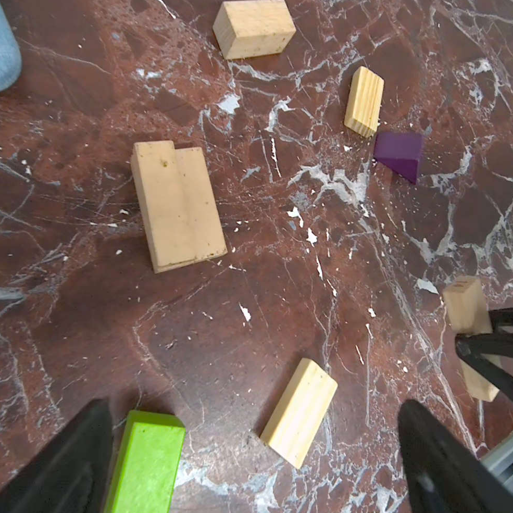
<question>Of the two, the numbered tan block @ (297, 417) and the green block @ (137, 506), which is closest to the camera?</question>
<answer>green block</answer>
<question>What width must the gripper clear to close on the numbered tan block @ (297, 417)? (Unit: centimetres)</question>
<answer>3.4</answer>
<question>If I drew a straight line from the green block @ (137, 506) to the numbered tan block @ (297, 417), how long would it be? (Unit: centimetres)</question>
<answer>10.9</answer>
